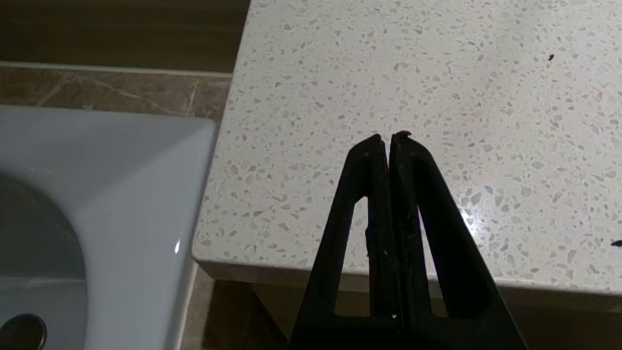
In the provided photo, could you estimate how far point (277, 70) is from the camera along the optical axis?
0.319 metres

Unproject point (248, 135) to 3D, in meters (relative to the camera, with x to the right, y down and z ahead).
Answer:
(-0.035, -0.023, 0.301)

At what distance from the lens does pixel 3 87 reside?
2.158ft

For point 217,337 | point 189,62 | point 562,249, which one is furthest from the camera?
point 189,62

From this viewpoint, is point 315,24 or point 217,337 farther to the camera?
point 217,337

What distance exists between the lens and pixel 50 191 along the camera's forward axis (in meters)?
0.553

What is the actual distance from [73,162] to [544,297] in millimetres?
487

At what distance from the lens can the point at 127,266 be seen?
0.501 metres

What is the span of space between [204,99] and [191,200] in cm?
15.0

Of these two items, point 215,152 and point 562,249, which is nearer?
point 562,249

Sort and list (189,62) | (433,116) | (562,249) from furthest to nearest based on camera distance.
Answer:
(189,62) → (433,116) → (562,249)

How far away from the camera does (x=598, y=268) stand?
9.74 inches

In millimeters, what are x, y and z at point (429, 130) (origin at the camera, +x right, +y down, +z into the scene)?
(67, -25, 292)

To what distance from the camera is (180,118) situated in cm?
58.5

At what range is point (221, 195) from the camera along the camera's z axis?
0.285m

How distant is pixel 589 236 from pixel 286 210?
155mm

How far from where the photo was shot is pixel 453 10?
0.330 metres

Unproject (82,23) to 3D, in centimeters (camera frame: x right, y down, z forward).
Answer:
(-24.7, -16.5, 58.5)

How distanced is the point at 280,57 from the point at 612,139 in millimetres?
197

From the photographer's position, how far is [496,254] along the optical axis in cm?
25.6

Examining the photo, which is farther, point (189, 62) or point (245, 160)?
point (189, 62)

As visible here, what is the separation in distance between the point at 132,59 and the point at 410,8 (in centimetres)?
40.6

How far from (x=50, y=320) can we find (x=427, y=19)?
21.07 inches
